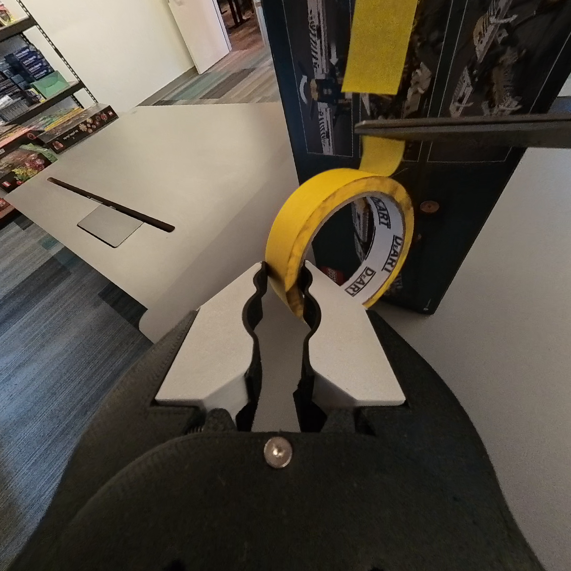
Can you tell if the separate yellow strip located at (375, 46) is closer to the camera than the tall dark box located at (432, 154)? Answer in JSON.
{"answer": true}
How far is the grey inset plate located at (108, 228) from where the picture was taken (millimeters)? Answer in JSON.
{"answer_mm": 634}
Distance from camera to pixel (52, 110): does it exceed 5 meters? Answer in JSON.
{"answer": false}
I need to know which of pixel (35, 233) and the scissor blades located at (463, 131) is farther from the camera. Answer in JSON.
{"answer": "pixel (35, 233)"}
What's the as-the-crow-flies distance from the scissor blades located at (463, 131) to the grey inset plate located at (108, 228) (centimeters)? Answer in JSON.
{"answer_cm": 76.6}
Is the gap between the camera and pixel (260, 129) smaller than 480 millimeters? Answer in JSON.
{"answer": false}
